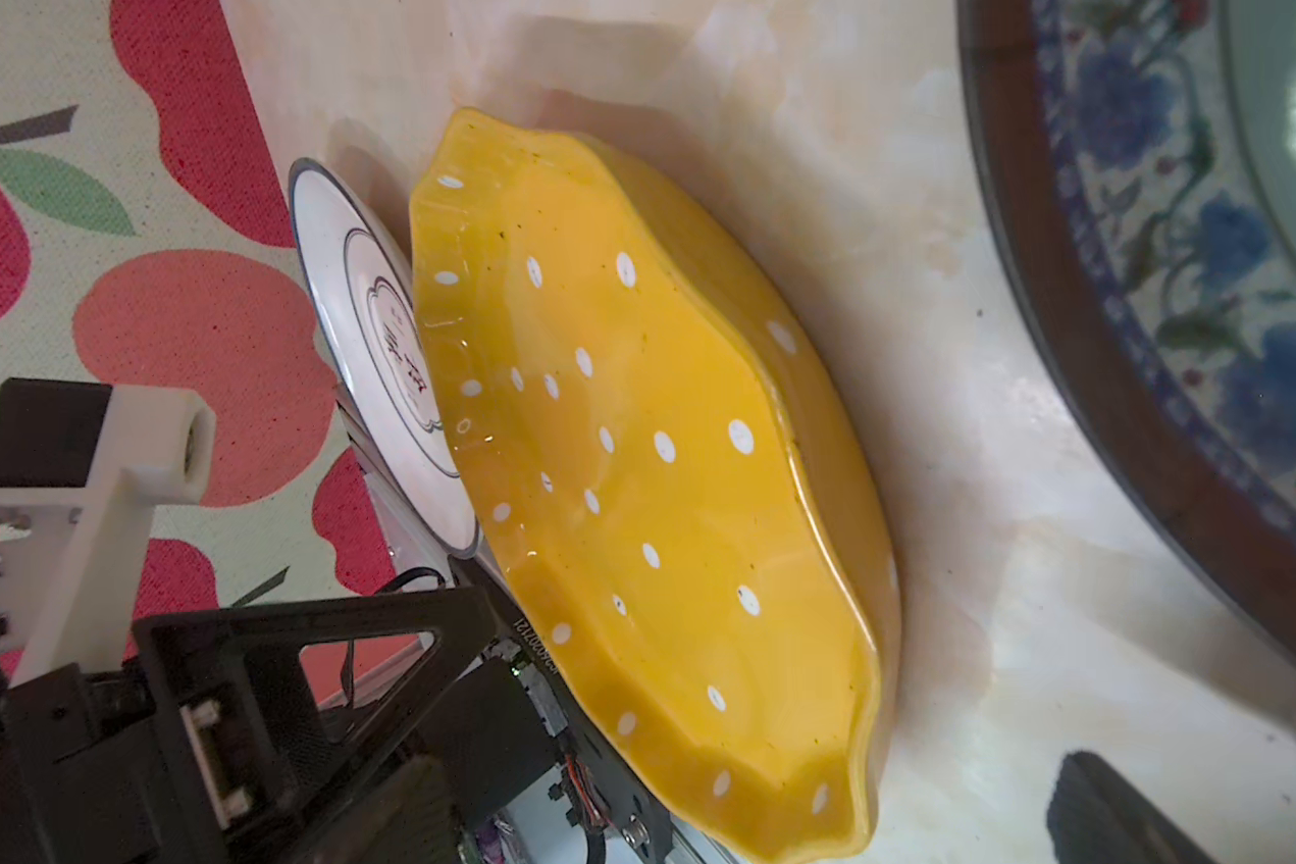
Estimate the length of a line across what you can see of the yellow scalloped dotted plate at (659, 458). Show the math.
Actual span ≈ 16.5 cm
Edge pixels: (517, 128), (830, 856)
Span in the image = √((830 − 517)² + (856 − 128)²) = 792 px
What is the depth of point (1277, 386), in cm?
7.5
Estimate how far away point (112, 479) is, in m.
0.199
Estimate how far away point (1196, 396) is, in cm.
7.8
